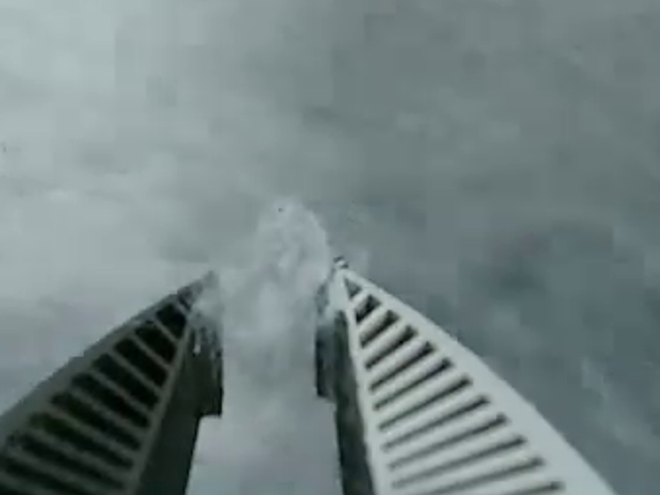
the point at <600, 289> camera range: 21.2 cm.
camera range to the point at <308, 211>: 22.0 cm.
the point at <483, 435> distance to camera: 9.8 cm.
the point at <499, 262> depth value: 21.4 cm.
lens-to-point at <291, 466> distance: 19.9 cm.
